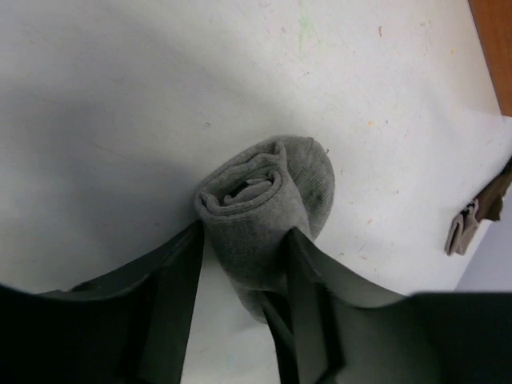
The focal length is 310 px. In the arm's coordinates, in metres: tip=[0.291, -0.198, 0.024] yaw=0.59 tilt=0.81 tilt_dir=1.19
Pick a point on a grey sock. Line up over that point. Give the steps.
Grey sock: at (274, 188)
Going straight down, the gripper lands at: (242, 231)
Gap right in the picture ~ 0.009 m
Gap up in the picture ~ 0.024 m
Picture right, in the arm's axes = (cos(yaw), sin(yaw)) = (cos(0.59), sin(0.59)) = (0.831, 0.556)
Picture up, in the arm's axes = (-sin(yaw), cos(yaw)) = (-0.556, 0.831)
Move = gap right * picture right + gap up * picture up = 0.009 * (0.831, 0.556) + 0.024 * (-0.556, 0.831) = (-0.006, 0.025) m
New position = tip + move = (0.291, -0.198) + (-0.006, 0.025) = (0.285, -0.173) m
Length of the move = sqrt((-0.006)**2 + 0.025**2) = 0.026 m
Lined up before moving (within 0.02 m)? 0.026 >= 0.02, so no
